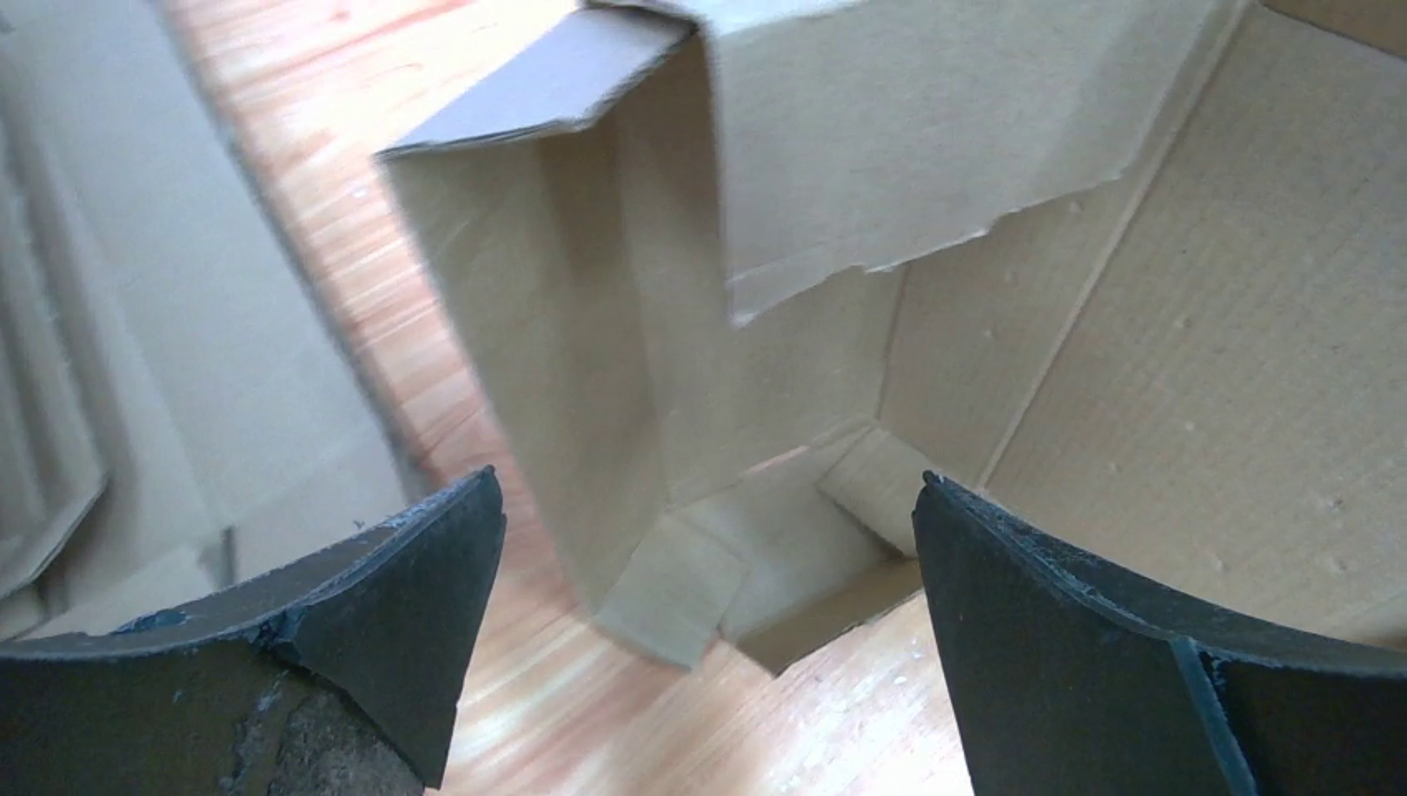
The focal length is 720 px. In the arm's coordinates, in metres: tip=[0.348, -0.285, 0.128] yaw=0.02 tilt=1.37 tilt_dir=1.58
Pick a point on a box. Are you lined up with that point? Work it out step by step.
Box: at (1125, 360)
Going straight down, the gripper lands at: (691, 603)
Offset right in the image ≈ 0.107 m
Offset up in the image ≈ 0.042 m
Image right, in the arm's axes = (cos(yaw), sin(yaw)) = (cos(0.02), sin(0.02)) = (1.000, 0.020)
Image up, in the arm's axes = (-sin(yaw), cos(yaw)) = (-0.020, 1.000)
Move = offset right × image right + offset up × image up = 0.107 × (1.000, 0.020) + 0.042 × (-0.020, 1.000) = (0.106, 0.044) m
Goal = tip + move = (0.348, -0.285) + (0.106, 0.044) = (0.454, -0.241) m
Distance to move = √(0.106² + 0.044²) = 0.115 m
Lined up (within 0.02 m)? 0.115 ≥ 0.02, so no
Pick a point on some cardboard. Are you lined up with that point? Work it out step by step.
Cardboard: at (246, 448)
Going straight down, the gripper lands at: (691, 603)
Offset right in the image ≈ -0.149 m
Offset up in the image ≈ 0.041 m
Image right, in the arm's axes = (cos(yaw), sin(yaw)) = (cos(0.02), sin(0.02)) = (1.000, 0.020)
Image up, in the arm's axes = (-sin(yaw), cos(yaw)) = (-0.020, 1.000)
Move = offset right × image right + offset up × image up = -0.149 × (1.000, 0.020) + 0.041 × (-0.020, 1.000) = (-0.150, 0.038) m
Goal = tip + move = (0.348, -0.285) + (-0.150, 0.038) = (0.198, -0.247) m
Distance to move = √((-0.150)² + 0.038²) = 0.155 m
Lined up (within 0.02 m)? 0.155 ≥ 0.02, so no
